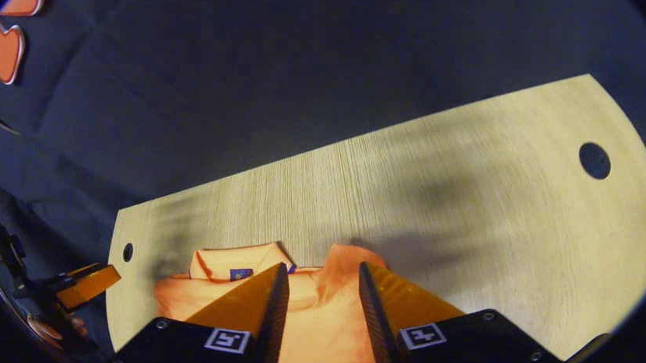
1. Estimate depth: the point at (344, 319). Use a full sentence.
The z-distance from the camera to the point at (344, 319) is 204 millimetres.
2. the depth at the point at (315, 277)? Use a full sentence.
Looking through the camera, the point at (315, 277) is about 247 millimetres away.
3. Estimate depth: the point at (510, 110). Use a full sentence.
The photo places the point at (510, 110) at a depth of 239 millimetres.
4. Can you tell how far the point at (126, 180) is from the camera? Use a full sentence.
The estimated depth of the point at (126, 180) from the camera is 360 millimetres.
5. Can you tell if the point at (470, 175) is closer to the camera than the point at (263, 29)?
no
6. how far the point at (315, 277) from the point at (173, 162)
Use a full sentence.
A string stretched from the point at (315, 277) to the point at (173, 162) would measure 265 millimetres.
